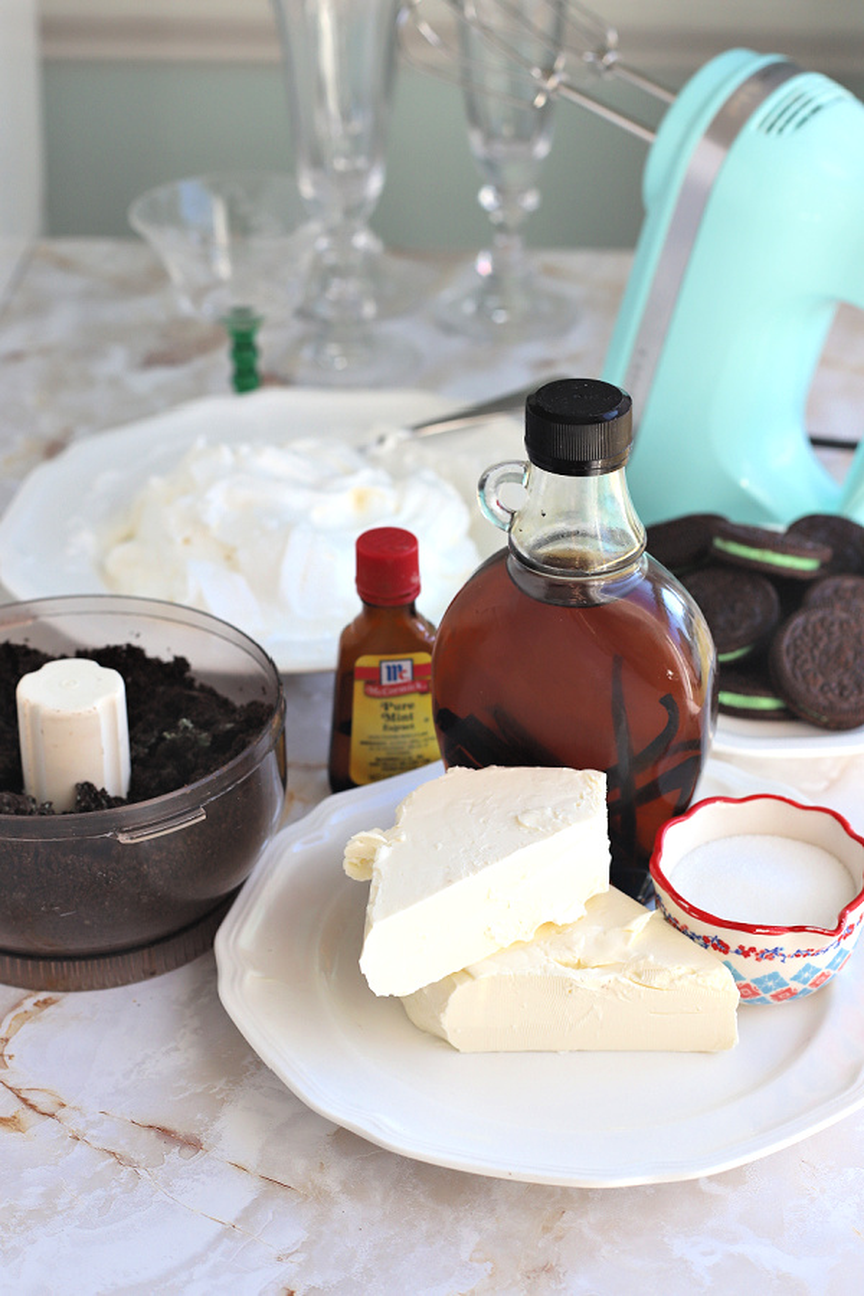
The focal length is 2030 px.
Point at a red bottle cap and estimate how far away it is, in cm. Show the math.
Position in the image: (388, 566)
Edges: (385, 527), (390, 606)
Span in the image = sqrt((390 - 385)^2 + (606 - 527)^2) = 79 px
Actual span ≈ 2.9 cm
Distance = focal length * actual span / span in the image = 2030 * 2.9 / 79 = 74.5 cm
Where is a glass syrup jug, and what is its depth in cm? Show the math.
Position in the image: (579, 630)
Edges: (540, 388), (622, 889)
Span in the image = sqrt((622 - 540)^2 + (889 - 388)^2) = 508 px
Actual span ≈ 16.7 cm
Distance = focal length * actual span / span in the image = 2030 * 16.7 / 508 = 66.7 cm
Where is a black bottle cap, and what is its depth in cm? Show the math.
Position in the image: (578, 426)
Edges: (526, 429), (631, 425)
Span in the image = sqrt((631 - 526)^2 + (429 - 425)^2) = 105 px
Actual span ≈ 3.2 cm
Distance = focal length * actual span / span in the image = 2030 * 3.2 / 105 = 61.9 cm
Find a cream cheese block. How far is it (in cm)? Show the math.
Position in the image: (589, 991)
Edges: (405, 1002), (733, 979)
Span in the image = sqrt((733 - 405)^2 + (1002 - 979)^2) = 329 px
Actual span ≈ 10.5 cm
Distance = focal length * actual span / span in the image = 2030 * 10.5 / 329 = 64.8 cm
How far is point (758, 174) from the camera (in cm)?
85.5
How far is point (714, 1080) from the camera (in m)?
0.65
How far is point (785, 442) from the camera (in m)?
0.94
